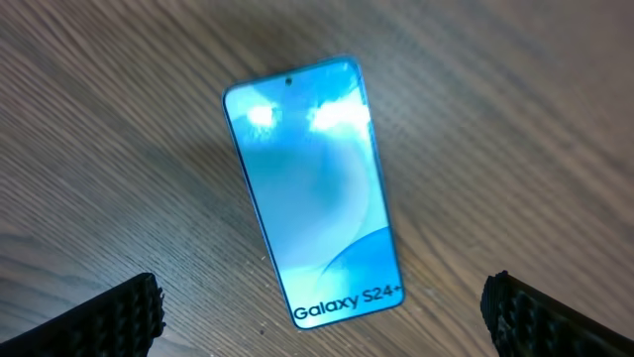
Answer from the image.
For a straight-on approach to the phone seen at column 298, row 110, shift the end effector 10 mm left and 29 mm up.
The axial distance from the jaws to the phone seen at column 298, row 110 is 100 mm.
